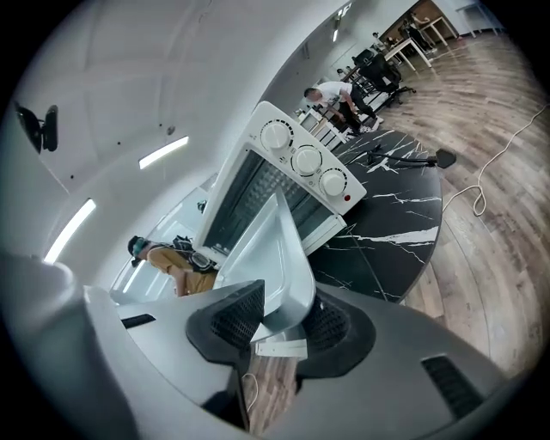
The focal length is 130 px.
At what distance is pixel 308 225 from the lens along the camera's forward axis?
0.32m

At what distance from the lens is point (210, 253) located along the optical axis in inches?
14.07

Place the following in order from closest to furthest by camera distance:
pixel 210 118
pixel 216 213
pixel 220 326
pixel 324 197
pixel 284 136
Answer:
pixel 220 326
pixel 284 136
pixel 324 197
pixel 216 213
pixel 210 118

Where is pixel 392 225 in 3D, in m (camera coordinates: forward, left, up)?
(0.167, -0.176, -0.009)

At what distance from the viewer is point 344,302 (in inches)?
2.42

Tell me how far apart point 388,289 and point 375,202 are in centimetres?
16.4

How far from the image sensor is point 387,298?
119 millimetres

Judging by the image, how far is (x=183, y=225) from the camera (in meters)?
2.60

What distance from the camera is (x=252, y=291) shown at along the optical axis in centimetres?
8.4

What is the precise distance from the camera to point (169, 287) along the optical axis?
6.592ft

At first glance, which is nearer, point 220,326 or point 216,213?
point 220,326

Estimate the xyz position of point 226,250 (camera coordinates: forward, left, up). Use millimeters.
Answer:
(391, 173, -98)

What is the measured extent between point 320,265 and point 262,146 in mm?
251

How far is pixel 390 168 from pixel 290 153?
0.22m

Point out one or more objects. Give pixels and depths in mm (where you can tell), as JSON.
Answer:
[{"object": "oven", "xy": [293, 176], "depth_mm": 218}, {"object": "tray", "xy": [278, 246]}]

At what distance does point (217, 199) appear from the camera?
255 millimetres

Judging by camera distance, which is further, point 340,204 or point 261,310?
point 340,204

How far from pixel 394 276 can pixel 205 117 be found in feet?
13.57
